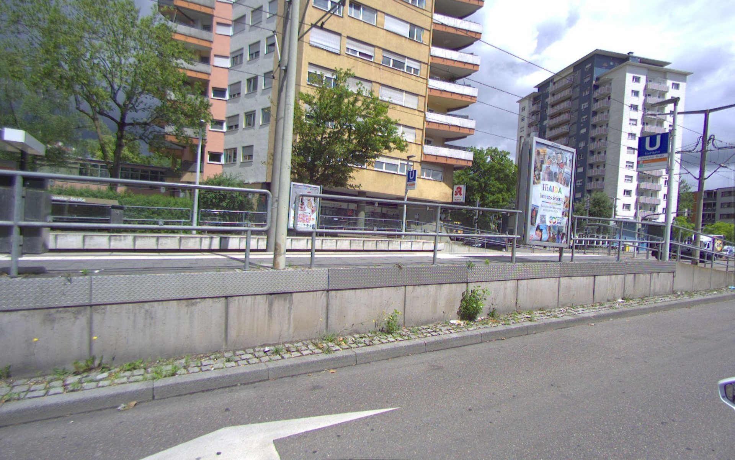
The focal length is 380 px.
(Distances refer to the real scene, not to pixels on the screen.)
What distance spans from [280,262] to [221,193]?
2049 centimetres

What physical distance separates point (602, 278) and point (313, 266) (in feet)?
21.6

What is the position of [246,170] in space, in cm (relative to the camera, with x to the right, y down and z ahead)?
(-1023, -499, 3111)

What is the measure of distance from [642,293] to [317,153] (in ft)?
62.3

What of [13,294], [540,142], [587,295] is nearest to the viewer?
[13,294]

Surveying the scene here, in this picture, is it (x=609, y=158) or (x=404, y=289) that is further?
(x=609, y=158)

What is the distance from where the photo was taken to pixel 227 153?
34456 millimetres

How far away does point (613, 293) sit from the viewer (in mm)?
8271

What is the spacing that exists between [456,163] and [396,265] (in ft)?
103

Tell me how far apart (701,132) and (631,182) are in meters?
62.1

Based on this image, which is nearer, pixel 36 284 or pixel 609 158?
pixel 36 284

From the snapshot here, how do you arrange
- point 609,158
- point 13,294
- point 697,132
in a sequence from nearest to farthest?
1. point 13,294
2. point 697,132
3. point 609,158

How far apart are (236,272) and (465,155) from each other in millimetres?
32086

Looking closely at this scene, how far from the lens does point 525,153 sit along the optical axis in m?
6.71

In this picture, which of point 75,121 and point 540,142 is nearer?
point 540,142

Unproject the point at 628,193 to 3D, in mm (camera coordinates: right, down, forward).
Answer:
(52587, -7690, 76730)

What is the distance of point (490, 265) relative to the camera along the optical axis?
6.20m

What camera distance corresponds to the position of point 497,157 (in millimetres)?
42682

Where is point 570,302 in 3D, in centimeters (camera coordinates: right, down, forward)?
(389, 129, 733)

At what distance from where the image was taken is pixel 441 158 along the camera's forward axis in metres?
33.3

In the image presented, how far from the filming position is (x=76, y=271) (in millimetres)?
3528

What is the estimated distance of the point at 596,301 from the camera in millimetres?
7626

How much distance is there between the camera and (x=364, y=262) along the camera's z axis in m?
5.55
